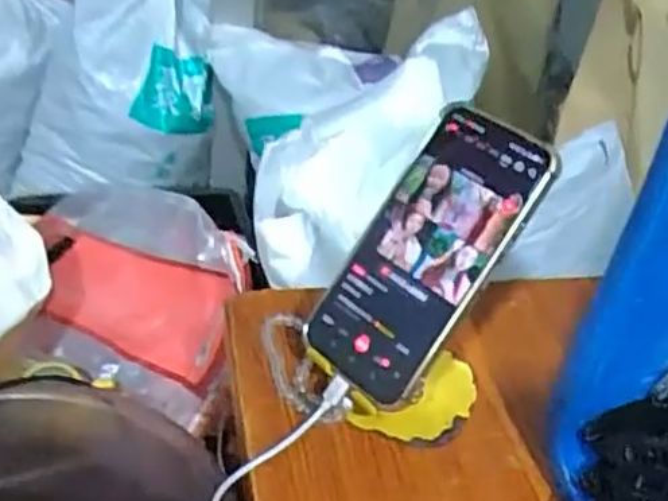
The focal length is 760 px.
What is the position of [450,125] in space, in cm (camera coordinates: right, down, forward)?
(6.8, -7.2, 44.1)

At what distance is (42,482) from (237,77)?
66.8 centimetres

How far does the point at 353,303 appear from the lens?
44.4 cm

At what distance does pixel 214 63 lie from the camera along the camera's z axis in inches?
46.11

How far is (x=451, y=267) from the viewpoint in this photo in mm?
417

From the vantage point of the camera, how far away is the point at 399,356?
16.46 inches

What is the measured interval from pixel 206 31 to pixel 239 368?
76.5 cm

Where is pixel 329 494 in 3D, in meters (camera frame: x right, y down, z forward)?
(-0.002, 0.132, 0.413)

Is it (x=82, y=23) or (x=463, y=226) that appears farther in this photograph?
(x=82, y=23)

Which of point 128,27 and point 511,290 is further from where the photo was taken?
point 128,27

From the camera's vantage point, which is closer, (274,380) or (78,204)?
(274,380)

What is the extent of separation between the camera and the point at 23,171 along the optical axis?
1.252 meters

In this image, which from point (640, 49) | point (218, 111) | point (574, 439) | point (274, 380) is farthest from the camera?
point (218, 111)

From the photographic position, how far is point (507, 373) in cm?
52.9

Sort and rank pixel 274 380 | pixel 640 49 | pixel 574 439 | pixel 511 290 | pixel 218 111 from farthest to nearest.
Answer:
pixel 218 111
pixel 640 49
pixel 511 290
pixel 274 380
pixel 574 439

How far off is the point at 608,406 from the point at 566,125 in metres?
0.749

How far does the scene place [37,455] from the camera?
69.3 centimetres

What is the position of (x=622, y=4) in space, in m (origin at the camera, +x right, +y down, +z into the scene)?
(0.411, -0.350, 1.062)

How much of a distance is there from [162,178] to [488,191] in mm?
837

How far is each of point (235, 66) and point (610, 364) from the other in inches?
34.63

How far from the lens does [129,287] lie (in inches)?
37.83

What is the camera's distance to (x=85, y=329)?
0.918m

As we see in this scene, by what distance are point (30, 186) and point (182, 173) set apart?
0.265 metres
